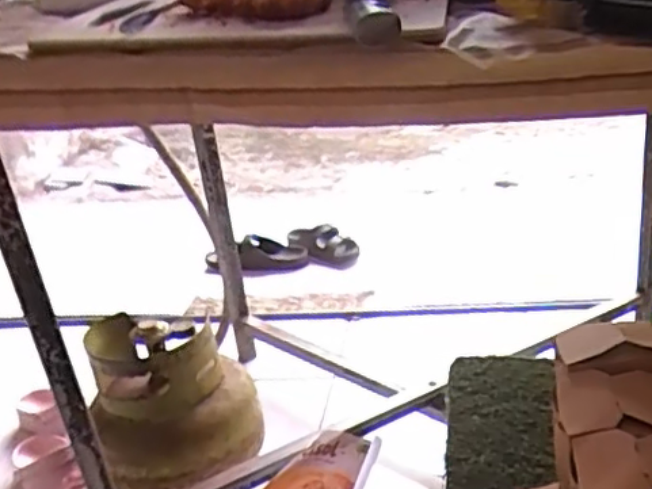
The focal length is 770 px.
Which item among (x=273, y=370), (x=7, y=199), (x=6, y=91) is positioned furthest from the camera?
(x=273, y=370)

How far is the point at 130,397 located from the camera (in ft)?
4.00

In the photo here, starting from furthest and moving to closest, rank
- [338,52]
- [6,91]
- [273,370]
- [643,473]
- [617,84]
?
[273,370], [6,91], [338,52], [617,84], [643,473]

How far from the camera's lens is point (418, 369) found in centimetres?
178.6

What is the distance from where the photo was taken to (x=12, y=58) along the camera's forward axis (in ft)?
2.45

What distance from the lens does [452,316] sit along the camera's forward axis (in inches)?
66.60

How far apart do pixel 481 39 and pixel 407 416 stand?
0.78 meters

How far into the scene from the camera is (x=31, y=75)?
0.75m

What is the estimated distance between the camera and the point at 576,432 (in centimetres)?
53.3

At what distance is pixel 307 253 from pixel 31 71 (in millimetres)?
1808

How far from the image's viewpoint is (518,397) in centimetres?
71.2

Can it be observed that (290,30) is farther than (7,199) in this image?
No

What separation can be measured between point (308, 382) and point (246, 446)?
32.6cm

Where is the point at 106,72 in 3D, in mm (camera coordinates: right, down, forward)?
(-186, -149, 739)

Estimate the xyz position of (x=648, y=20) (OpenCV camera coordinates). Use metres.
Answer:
(0.254, -0.178, 0.584)

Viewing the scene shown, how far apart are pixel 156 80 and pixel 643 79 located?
0.42 metres

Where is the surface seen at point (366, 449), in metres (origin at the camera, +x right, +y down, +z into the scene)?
(0.066, 0.329, 1.221)

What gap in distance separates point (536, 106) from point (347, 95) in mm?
161

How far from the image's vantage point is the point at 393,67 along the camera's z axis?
2.132 feet

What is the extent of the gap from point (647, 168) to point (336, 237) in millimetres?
1246

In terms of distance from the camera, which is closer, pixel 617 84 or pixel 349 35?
pixel 617 84

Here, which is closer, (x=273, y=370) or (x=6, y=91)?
(x=6, y=91)

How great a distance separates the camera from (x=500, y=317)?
65.67 inches
